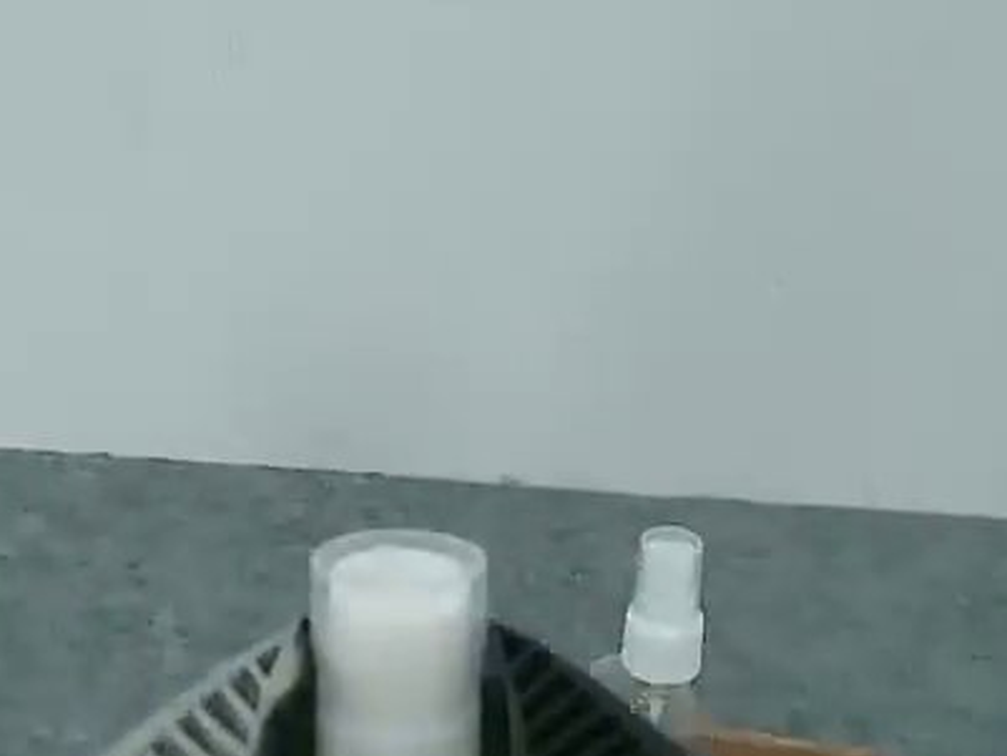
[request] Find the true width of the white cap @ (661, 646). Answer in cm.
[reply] 1.9 centimeters.
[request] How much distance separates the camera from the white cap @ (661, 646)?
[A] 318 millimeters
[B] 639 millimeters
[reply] [A]
